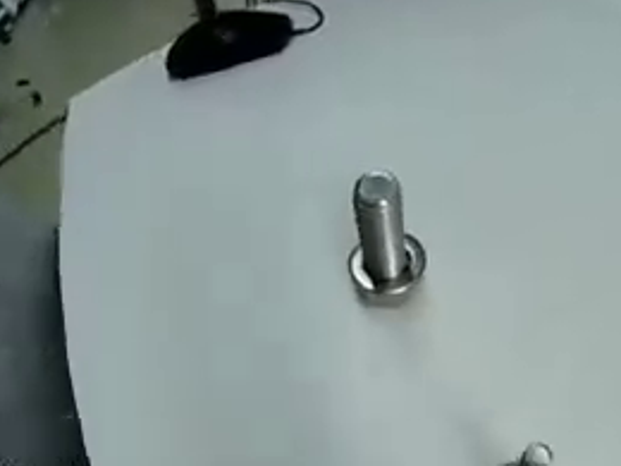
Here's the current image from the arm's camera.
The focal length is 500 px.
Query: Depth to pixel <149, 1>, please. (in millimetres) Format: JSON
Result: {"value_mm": 2818}
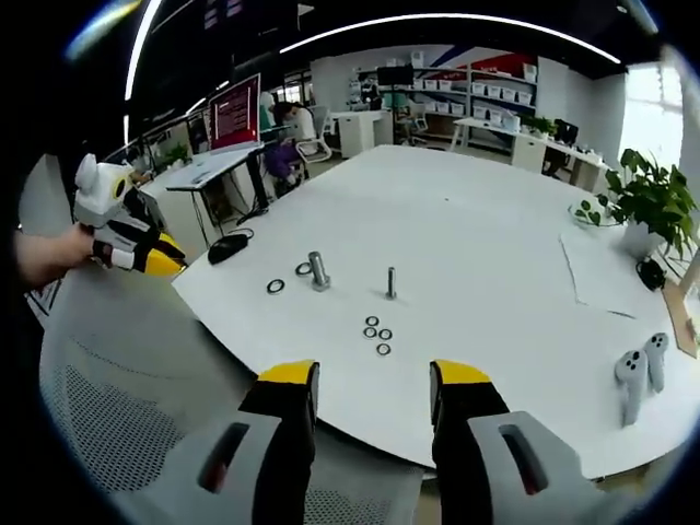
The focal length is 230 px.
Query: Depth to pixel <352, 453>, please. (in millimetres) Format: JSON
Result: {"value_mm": 184}
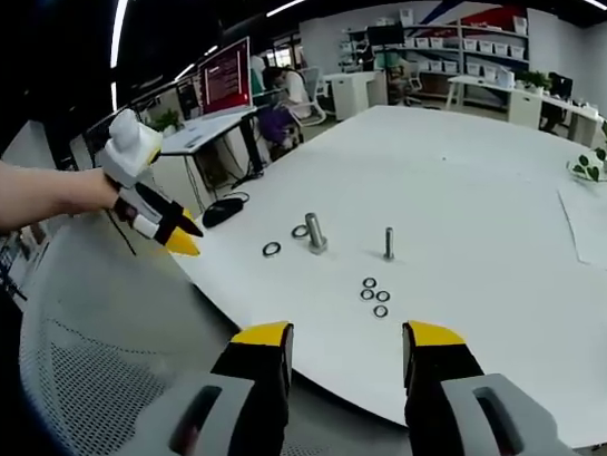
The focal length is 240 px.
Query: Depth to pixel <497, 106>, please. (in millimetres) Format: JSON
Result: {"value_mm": 3018}
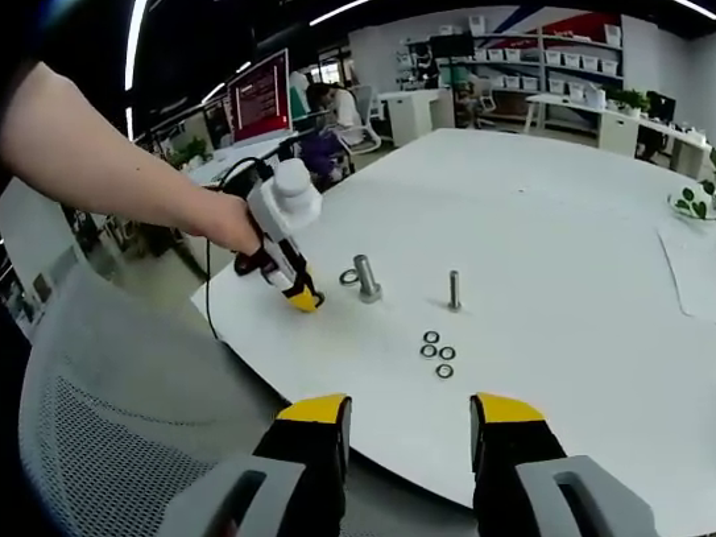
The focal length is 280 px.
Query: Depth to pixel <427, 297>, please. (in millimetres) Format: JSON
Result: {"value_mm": 357}
